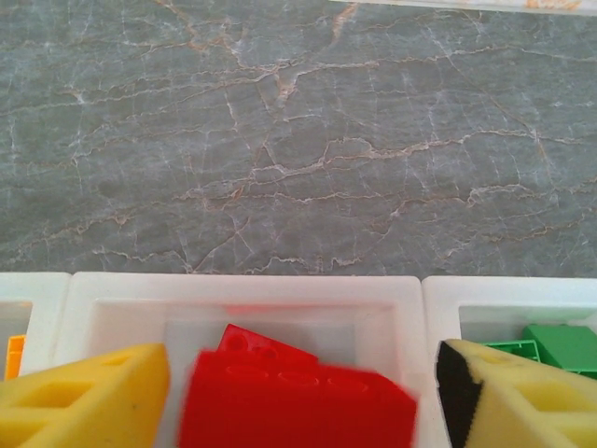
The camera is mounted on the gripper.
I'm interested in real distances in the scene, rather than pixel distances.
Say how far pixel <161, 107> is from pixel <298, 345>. 6.9 in.
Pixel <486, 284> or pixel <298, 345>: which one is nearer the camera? Pixel <486, 284>.
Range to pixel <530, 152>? 9.2 in.
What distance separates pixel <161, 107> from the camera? 9.5 in.
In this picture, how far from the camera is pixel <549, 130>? 9.4 in.
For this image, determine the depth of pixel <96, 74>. 9.8 in.
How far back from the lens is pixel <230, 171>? 8.9 in.
